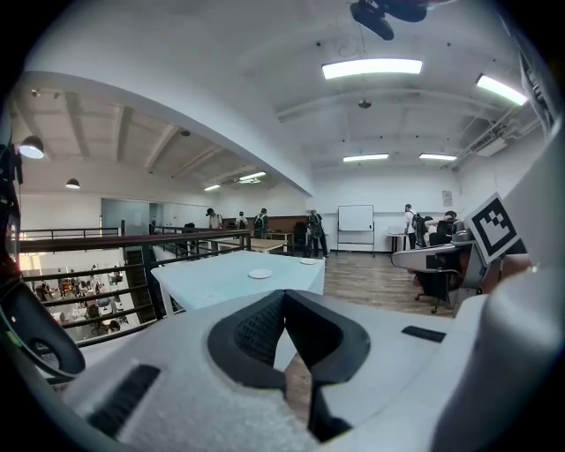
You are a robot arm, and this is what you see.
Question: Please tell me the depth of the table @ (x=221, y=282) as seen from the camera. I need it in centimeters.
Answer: Somewhere near 68.7 cm.

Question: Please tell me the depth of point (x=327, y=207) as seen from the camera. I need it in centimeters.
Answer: Somewhere near 467.9 cm.

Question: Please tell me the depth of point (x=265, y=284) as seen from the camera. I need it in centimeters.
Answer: Somewhere near 68.9 cm.

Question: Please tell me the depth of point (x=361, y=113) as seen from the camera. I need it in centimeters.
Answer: Somewhere near 214.5 cm.

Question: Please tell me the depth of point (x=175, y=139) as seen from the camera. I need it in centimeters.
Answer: Somewhere near 297.4 cm.

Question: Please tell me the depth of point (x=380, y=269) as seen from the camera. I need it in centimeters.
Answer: Somewhere near 259.7 cm.

